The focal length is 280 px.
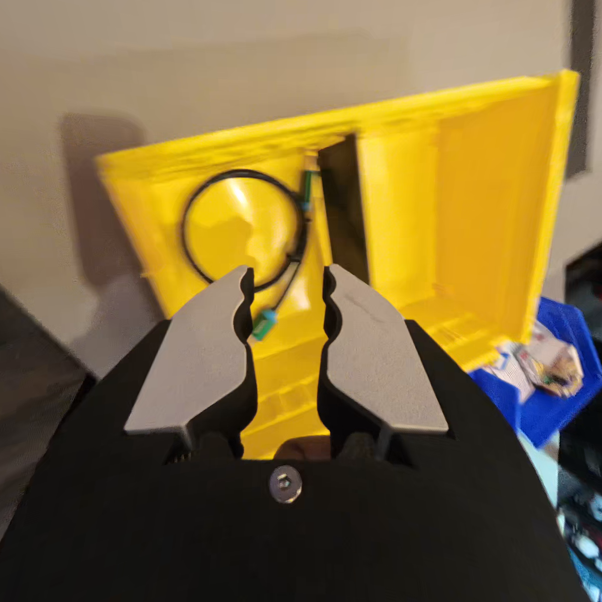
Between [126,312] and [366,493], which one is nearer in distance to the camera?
[366,493]

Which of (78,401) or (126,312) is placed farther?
(78,401)

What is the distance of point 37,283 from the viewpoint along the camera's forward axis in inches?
8.08

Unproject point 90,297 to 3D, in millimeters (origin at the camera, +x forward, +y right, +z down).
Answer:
(222, -169, -3)

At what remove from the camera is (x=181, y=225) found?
21.7 cm

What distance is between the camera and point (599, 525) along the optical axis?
346.4 centimetres

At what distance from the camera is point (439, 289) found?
34.0 cm

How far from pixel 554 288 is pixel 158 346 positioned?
0.801 metres

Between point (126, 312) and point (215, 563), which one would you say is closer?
point (215, 563)

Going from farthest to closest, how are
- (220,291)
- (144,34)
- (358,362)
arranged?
(144,34), (220,291), (358,362)

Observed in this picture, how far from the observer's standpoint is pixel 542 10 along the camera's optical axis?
271 mm

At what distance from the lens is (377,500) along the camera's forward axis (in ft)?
0.164

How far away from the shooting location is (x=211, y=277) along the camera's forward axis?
24.5 cm

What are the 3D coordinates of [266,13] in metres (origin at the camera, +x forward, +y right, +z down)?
(0.195, -0.025, -0.208)

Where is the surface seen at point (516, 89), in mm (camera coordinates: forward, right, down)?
(177, 135, -133)

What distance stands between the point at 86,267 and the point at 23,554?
21.7 cm

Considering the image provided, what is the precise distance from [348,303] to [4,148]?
0.789ft

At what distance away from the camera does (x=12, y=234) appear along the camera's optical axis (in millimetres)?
189

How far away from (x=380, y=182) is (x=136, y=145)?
0.694 ft

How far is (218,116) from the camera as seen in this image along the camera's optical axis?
0.683 feet

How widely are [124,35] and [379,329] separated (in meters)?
0.242

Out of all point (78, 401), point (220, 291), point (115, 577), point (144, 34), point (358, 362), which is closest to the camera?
point (115, 577)

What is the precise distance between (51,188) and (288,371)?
0.237 m
